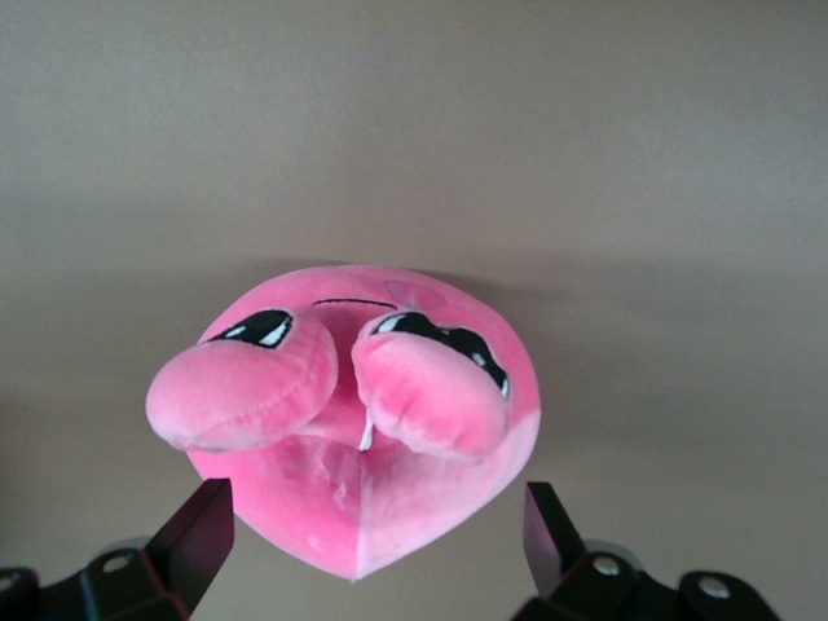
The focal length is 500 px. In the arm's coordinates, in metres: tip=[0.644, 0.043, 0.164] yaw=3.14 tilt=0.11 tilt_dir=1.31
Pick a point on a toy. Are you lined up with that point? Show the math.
Toy: pixel (340, 430)
Spot straight below the gripper: (389, 461)
Offset right in the picture ≈ -0.016 m
Offset up in the picture ≈ 0.014 m
Picture right, in the arm's axes = (cos(yaw), sin(yaw)) = (cos(3.14), sin(3.14)) = (-1.000, 0.002)
Picture up, in the arm's axes = (-sin(yaw), cos(yaw)) = (-0.002, -1.000)
Move = offset right * picture right + offset up * picture up = -0.016 * (-1.000, 0.002) + 0.014 * (-0.002, -1.000) = (0.016, -0.014) m
Target = tip + move = (0.644, 0.043) + (0.016, -0.014) = (0.660, 0.029) m
Distance to move = sqrt(0.016^2 + (-0.014)^2) = 0.021 m
Lined up (within 0.02 m)? 0.021 >= 0.02, so no
